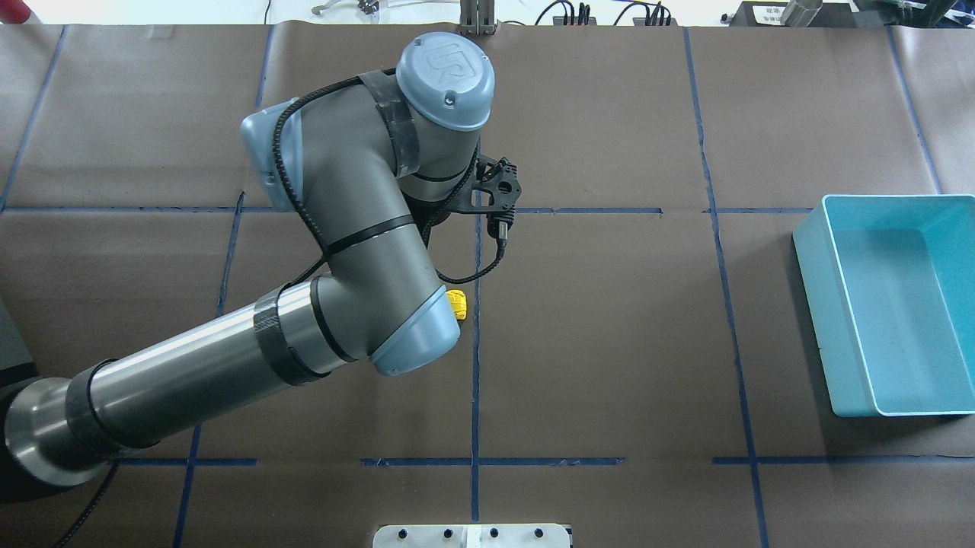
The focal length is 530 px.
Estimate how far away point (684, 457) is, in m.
0.762
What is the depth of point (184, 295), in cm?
83.6
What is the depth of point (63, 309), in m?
0.826
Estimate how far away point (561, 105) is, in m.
0.978
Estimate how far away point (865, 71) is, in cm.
99.9
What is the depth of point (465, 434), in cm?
76.5
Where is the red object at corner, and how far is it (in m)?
(11, 11), 1.141 m
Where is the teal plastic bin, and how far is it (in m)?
(889, 279), 0.853 m
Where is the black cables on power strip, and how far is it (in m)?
(662, 17), 1.130 m
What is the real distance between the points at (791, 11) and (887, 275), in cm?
58.1
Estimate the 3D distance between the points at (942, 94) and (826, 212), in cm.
45.4
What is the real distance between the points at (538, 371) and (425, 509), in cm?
25.1
